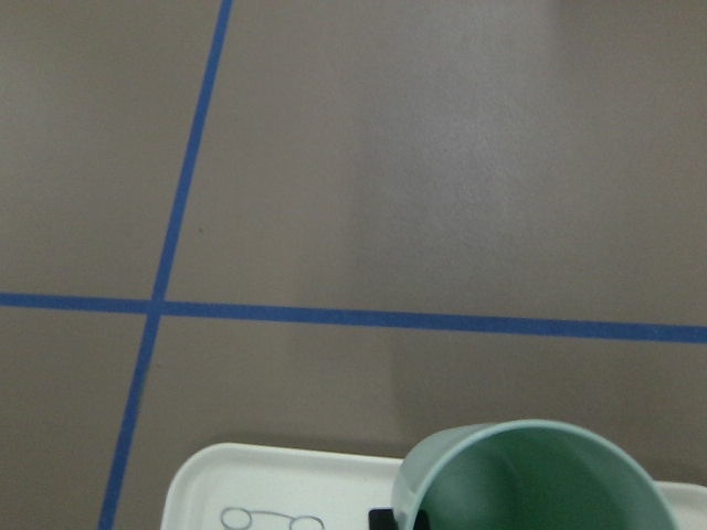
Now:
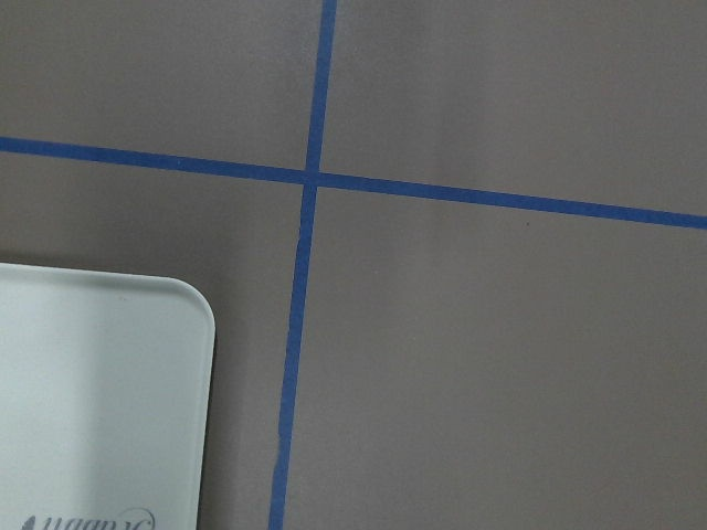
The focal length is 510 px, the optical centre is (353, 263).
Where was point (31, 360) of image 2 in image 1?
out of view
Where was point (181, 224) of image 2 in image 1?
[697, 425]
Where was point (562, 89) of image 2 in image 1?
out of view
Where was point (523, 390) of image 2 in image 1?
out of view
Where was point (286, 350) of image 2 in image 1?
out of view
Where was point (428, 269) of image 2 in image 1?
out of view
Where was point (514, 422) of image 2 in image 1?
out of view
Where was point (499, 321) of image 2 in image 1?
out of view
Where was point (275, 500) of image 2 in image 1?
out of view
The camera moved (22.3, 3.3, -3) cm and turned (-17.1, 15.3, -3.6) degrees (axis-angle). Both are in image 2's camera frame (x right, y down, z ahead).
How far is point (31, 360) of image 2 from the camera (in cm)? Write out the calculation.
Same point in image 1: out of view, so can't triangulate
Estimated depth: about 34.7 cm
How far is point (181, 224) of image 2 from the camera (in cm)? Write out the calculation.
Same point in image 1: (697, 425)
Lens distortion: small
Without the rotation = (697, 425) rotated by (17.1, -15.3, 3.6) degrees = (510, 271)
Parallax in x = 510 - 181 = 329 px
Pixels from centre = 510 - 353 = 157 px
Depth = (focal length * move right - pixels from centre * move ahead) / parallax = (510 * 22.3 - 157 * (-3)) / 329 = (11373 - (-471)) / 329 = 11844 / 329 = 36.0 cm
